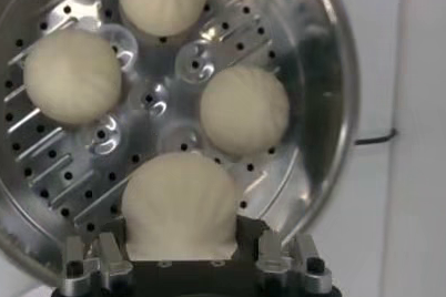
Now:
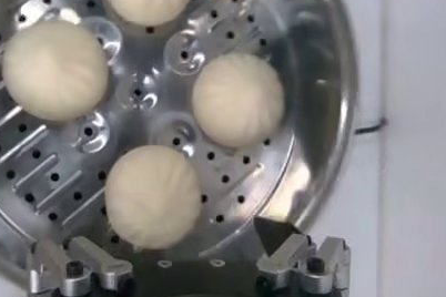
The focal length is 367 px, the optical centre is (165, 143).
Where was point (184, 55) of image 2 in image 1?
[195, 65]
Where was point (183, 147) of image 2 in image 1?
[191, 153]
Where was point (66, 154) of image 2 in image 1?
[79, 155]
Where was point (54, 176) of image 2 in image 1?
[68, 175]
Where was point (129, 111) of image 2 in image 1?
[140, 116]
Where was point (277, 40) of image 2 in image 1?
[287, 52]
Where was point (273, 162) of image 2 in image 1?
[276, 171]
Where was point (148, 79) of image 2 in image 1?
[159, 86]
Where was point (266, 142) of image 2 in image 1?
[271, 151]
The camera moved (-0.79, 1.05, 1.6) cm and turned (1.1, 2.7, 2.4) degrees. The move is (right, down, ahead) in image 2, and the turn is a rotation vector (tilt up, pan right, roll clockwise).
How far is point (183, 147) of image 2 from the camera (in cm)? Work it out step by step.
In image 1: (191, 153)
Lens distortion: small
With the camera's turn undone = (191, 153) rotated by (-1.1, -2.7, -2.4) degrees = (174, 159)
Parallax in y = 159 - 147 = 12 px
Pixels from centre = 159 - 143 = 16 px
Depth = (focal length × move down - pixels from centre × move ahead) / parallax = (367 × 1.05 - 16 × 1.6) / 12 = (385.35 - 25.6) / 12 = 359.75 / 12 = 30.0 cm
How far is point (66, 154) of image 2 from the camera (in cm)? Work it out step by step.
In image 1: (79, 155)
Lens distortion: small
With the camera's turn undone = (79, 155) rotated by (-1.1, -2.7, -2.4) degrees = (61, 166)
Parallax in y = 166 - 154 = 12 px
Pixels from centre = 166 - 143 = 23 px
Depth = (focal length × move down - pixels from centre × move ahead) / parallax = (367 × 1.05 - 23 × 1.6) / 12 = (385.35 - 36.8) / 12 = 348.55 / 12 = 29.0 cm
